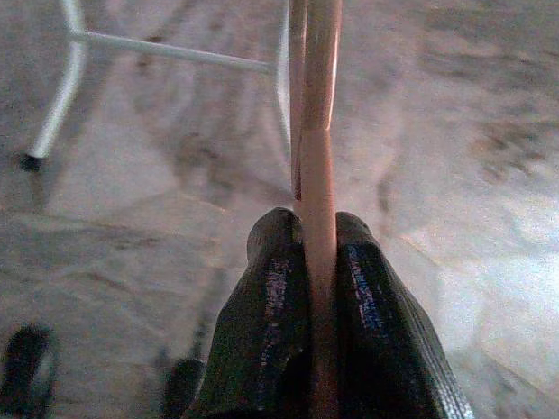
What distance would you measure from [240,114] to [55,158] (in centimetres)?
36.1

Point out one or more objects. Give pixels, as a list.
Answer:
- slim pinkish hanger (317, 118)

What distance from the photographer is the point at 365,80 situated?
814mm

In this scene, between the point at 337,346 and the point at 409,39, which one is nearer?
the point at 337,346

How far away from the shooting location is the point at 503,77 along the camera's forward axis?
34.22 inches

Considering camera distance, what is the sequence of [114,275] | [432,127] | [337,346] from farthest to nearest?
[432,127], [114,275], [337,346]

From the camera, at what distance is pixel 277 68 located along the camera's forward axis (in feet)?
2.040

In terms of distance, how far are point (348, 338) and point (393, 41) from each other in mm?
924

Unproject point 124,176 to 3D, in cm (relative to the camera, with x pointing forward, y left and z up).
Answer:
(68.6, 29.2, 6.3)

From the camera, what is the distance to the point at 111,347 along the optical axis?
0.615 metres

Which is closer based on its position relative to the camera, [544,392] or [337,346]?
[337,346]

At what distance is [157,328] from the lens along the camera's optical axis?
632 mm

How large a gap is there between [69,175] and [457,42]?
0.909m

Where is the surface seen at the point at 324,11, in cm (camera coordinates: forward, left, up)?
(7.4, -0.9, 4.1)

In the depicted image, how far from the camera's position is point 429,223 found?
0.757 meters

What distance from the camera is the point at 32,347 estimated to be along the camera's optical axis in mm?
586

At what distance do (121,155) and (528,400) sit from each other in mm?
904

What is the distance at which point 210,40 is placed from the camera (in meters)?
0.789
